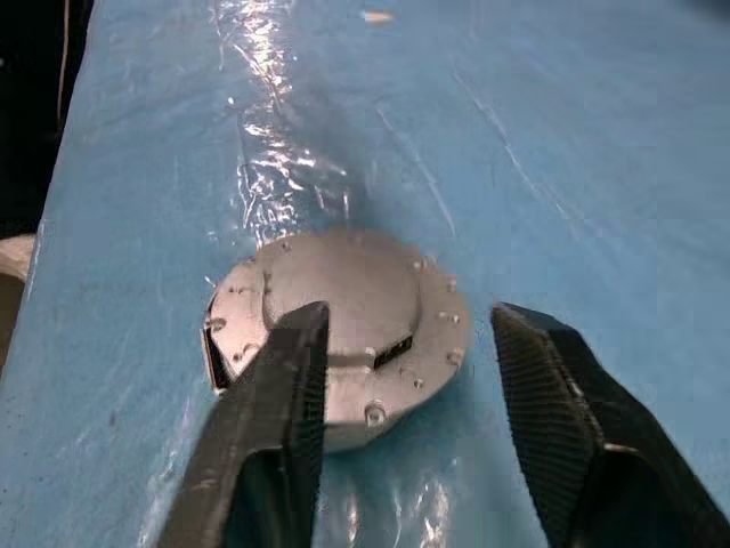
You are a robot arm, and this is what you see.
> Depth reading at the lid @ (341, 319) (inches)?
5.6 inches, roughly.
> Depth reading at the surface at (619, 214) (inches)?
9.6 inches, roughly.
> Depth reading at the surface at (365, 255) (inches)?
6.4 inches, roughly.
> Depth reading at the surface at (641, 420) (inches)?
2.5 inches, roughly.
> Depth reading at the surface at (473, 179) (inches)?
10.6 inches, roughly.
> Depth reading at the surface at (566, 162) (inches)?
10.9 inches, roughly.
